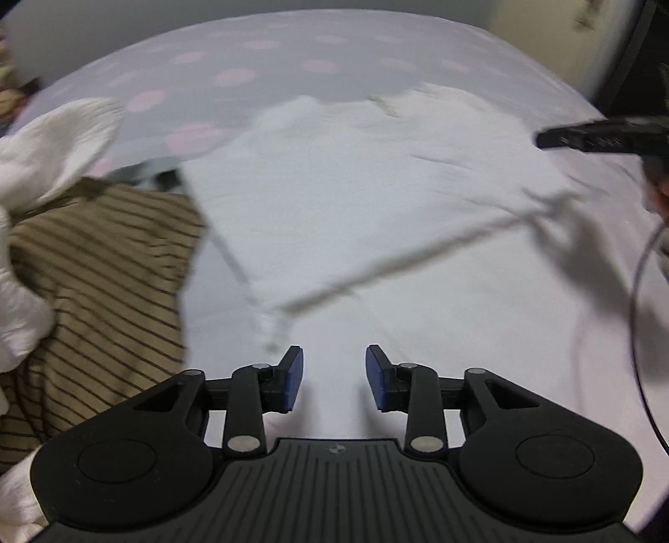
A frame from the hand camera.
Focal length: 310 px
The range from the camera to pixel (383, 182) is 298 millimetres.
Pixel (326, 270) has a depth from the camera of 242 millimetres.
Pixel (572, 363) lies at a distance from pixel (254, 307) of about 295 millimetres.
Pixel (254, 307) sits 222 millimetres from the camera.
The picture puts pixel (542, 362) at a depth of 224 millimetres.
